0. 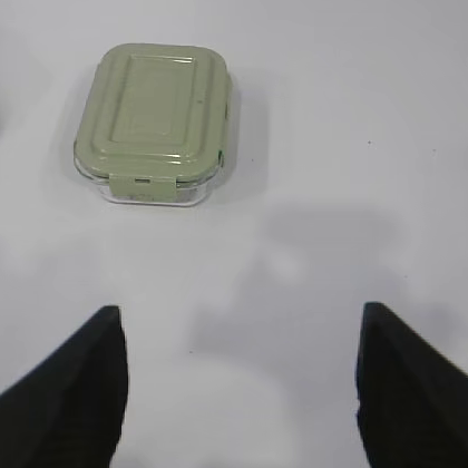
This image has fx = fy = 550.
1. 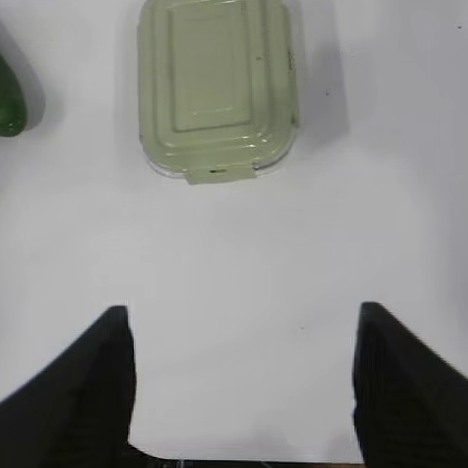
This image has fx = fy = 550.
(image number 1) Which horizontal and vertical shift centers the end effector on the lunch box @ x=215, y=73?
1.1 centimetres left; 1.6 centimetres up

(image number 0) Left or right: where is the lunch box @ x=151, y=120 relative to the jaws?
left

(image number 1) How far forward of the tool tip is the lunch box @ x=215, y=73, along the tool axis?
26.8 centimetres

